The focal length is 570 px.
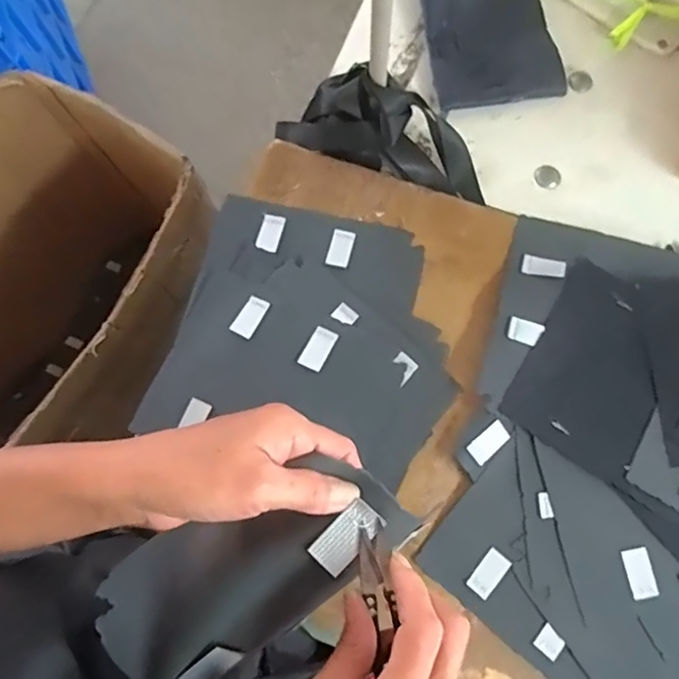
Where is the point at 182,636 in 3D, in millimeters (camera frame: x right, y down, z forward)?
(-81, 154, 296)

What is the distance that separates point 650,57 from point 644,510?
0.468m

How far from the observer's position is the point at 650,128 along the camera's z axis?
56.6cm

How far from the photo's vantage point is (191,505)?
9.77 inches

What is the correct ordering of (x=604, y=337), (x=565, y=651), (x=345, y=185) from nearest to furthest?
(x=565, y=651), (x=604, y=337), (x=345, y=185)

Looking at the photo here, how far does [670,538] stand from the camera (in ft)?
1.469

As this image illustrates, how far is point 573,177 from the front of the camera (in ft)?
1.812

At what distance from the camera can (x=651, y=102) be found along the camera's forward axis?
57.4cm

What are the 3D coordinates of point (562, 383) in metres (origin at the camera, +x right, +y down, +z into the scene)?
(0.191, 0.037, 0.474)

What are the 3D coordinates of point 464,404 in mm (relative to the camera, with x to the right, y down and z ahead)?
(110, 57, 491)

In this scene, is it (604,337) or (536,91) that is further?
(536,91)

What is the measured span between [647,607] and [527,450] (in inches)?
6.05

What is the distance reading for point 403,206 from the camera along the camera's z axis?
1.771 feet

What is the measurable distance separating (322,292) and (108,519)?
288 millimetres

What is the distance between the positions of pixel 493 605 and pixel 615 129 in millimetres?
471

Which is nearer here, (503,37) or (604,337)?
(604,337)

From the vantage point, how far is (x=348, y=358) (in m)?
0.489

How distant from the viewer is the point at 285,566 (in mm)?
287

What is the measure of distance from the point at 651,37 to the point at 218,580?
2.187 ft

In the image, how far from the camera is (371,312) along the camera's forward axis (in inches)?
19.95

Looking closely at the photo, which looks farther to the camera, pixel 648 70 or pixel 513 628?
pixel 648 70

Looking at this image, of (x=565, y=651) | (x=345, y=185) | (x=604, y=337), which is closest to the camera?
(x=565, y=651)

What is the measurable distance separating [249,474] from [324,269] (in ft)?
0.992
